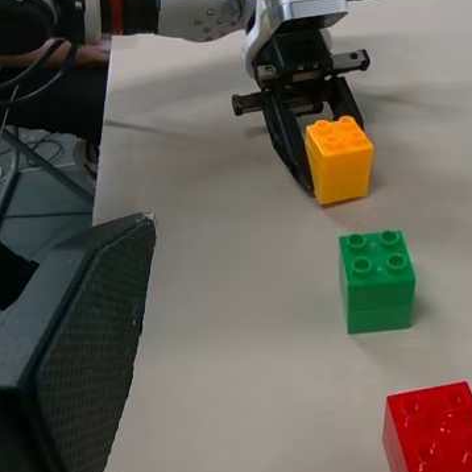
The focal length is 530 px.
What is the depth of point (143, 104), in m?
0.43
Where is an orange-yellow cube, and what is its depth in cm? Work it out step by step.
Location: (340, 152)
Edges: (334, 122), (349, 198)
Span in the image = √((349 − 334)² + (198 − 122)²) = 77 px
Real span ≈ 4.6 cm
Distance from the camera = focal length × real span ÷ span in the image = 530 × 4.6 ÷ 77 = 31.7 cm
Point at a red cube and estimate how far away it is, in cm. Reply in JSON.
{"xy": [438, 439], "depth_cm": 17.3}
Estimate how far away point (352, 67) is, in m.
0.35
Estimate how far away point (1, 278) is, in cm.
100.5
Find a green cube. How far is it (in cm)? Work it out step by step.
Location: (376, 266)
Edges: (372, 234), (382, 328)
Span in the image = √((382 − 372)² + (328 − 234)²) = 95 px
Real span ≈ 4.4 cm
Distance from the camera = focal length × real span ÷ span in the image = 530 × 4.4 ÷ 95 = 24.5 cm
